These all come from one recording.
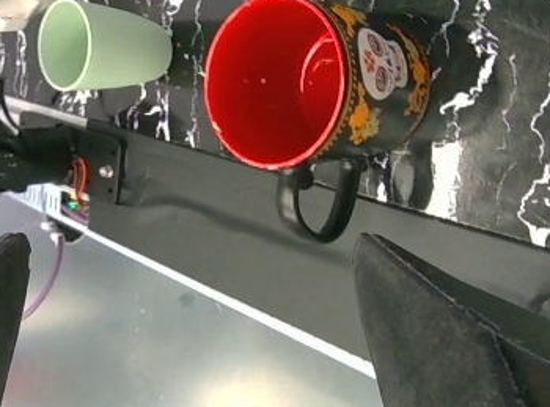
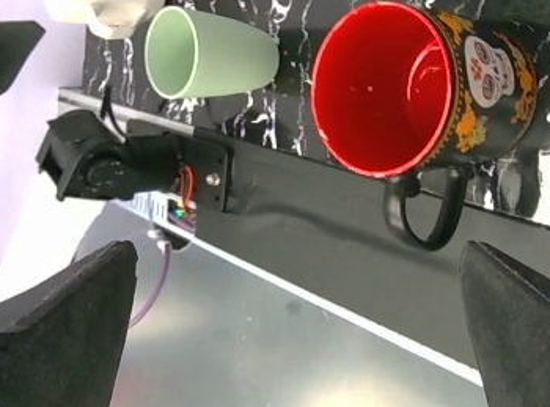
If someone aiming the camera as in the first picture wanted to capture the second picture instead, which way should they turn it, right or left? Left.
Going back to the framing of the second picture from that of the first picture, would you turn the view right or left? Left.
